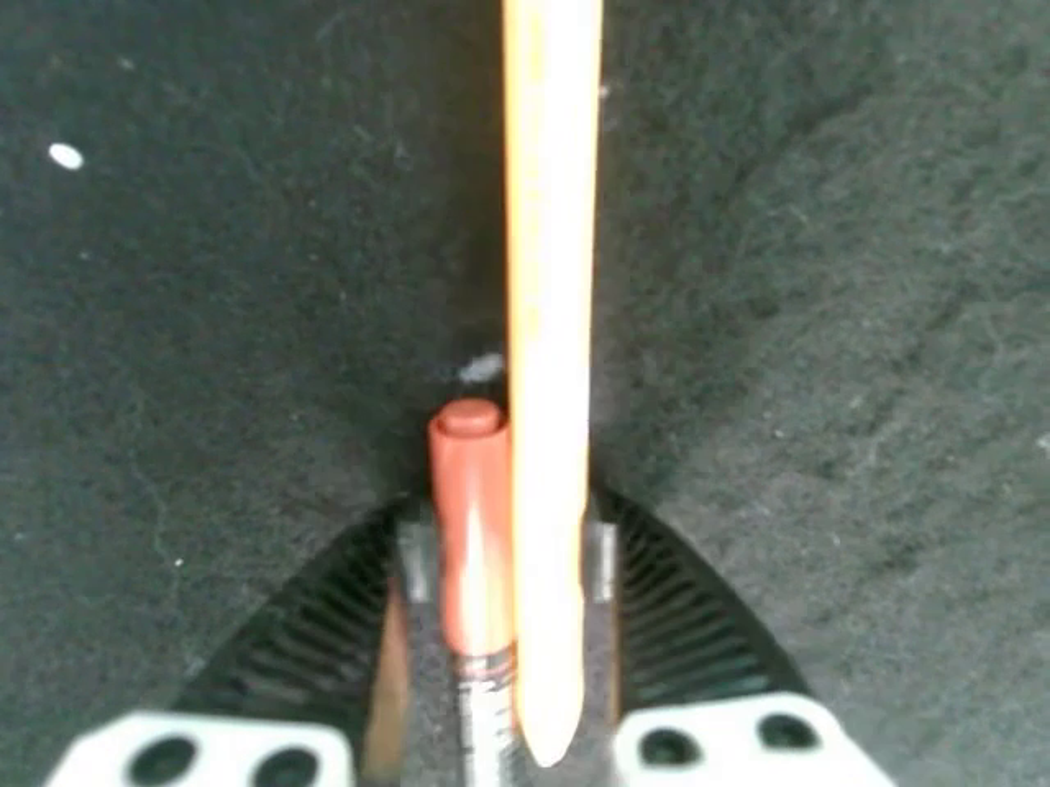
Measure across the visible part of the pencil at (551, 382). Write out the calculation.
Real size ≈ 1.2 cm
Endpoints: (509, 382), (589, 382)
Apparent size = 589 − 509 = 80 px
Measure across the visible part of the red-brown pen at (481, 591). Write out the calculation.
Real size ≈ 1.1 cm
Endpoints: (442, 593), (511, 591)
Apparent size = √((511 − 442)² + (593 − 591)²) = 69 px
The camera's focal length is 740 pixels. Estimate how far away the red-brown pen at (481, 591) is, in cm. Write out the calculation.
Distance from the camera = focal length × real size ÷ apparent size = 740 × 1.1 ÷ 69 = 11.8 cm
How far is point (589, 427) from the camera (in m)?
0.122
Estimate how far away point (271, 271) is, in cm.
10.5
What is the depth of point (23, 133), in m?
0.095
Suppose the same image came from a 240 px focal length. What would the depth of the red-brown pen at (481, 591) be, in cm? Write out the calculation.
Distance from the camera = focal length × real size ÷ apparent size = 240 × 1.1 ÷ 69 = 3.8 cm
